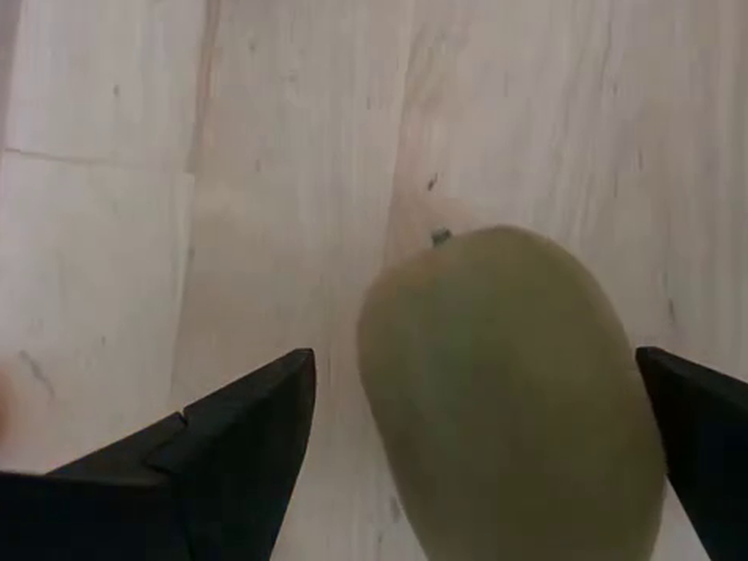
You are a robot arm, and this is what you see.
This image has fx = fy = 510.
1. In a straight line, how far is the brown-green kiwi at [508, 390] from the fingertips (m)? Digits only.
0.024
